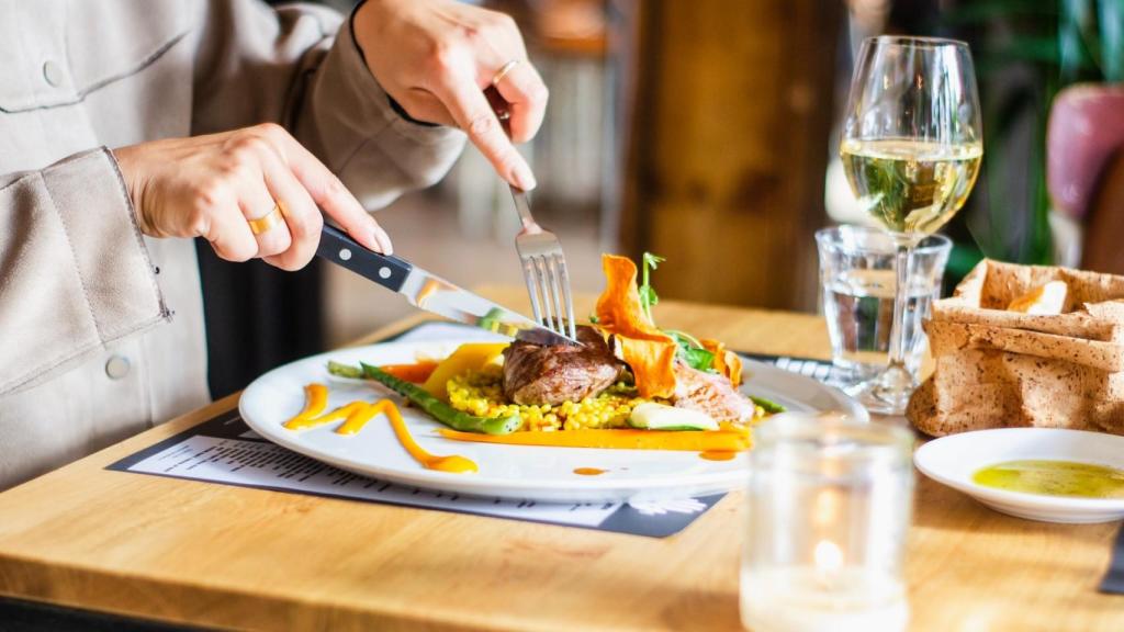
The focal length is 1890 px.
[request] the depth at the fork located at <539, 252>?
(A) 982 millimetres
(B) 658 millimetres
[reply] A
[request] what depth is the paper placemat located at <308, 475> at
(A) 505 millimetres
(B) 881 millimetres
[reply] B
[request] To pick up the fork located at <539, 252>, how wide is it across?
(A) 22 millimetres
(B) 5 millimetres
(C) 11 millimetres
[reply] A
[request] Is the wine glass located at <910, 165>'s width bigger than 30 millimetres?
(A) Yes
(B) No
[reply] A
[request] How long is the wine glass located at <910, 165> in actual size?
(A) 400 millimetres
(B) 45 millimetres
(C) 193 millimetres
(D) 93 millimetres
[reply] C
